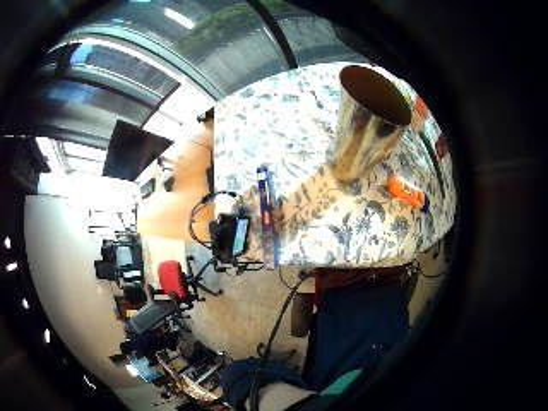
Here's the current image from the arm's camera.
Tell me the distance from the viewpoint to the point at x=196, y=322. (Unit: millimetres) 1652 mm
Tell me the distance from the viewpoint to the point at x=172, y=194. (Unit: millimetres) 775 mm
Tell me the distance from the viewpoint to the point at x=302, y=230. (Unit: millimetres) 343 mm
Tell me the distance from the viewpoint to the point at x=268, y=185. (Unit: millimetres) 329 mm
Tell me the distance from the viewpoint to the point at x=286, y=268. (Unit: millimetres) 1073 mm
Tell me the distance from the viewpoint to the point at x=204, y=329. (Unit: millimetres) 1557 mm
